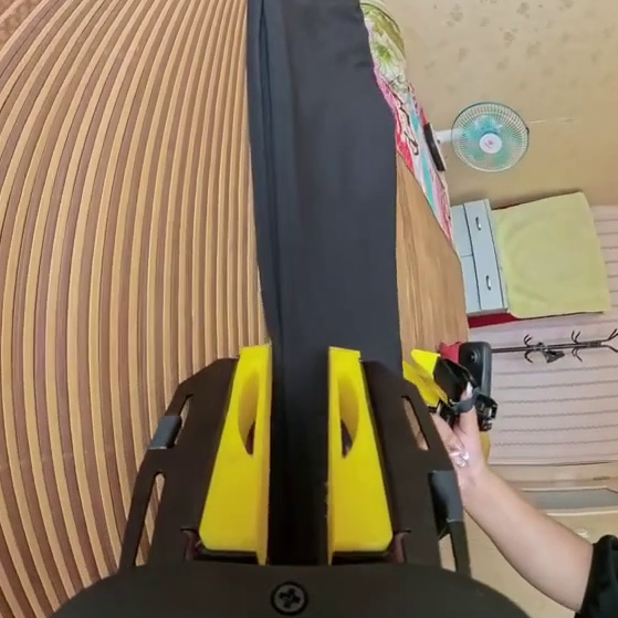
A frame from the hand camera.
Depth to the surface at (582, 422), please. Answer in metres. 2.262
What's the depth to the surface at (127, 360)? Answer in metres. 0.145
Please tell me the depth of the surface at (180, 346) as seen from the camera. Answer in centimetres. 17.4
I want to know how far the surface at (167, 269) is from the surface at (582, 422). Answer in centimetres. 368.9
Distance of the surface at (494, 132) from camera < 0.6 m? No
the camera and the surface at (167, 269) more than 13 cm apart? Yes
